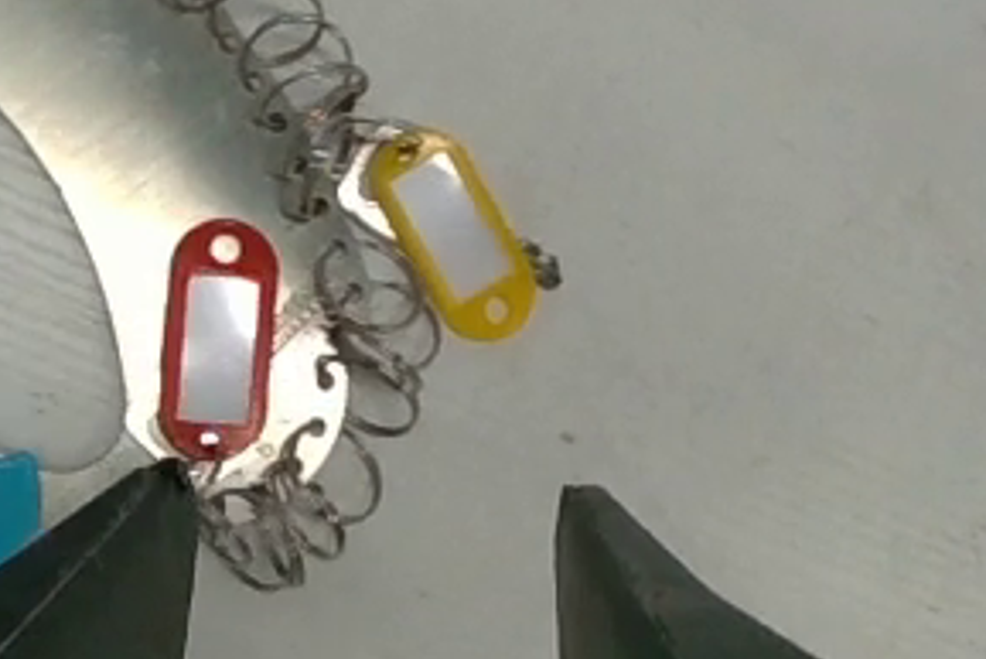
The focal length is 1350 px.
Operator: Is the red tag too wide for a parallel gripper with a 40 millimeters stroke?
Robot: Nope
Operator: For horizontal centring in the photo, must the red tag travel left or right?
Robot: right
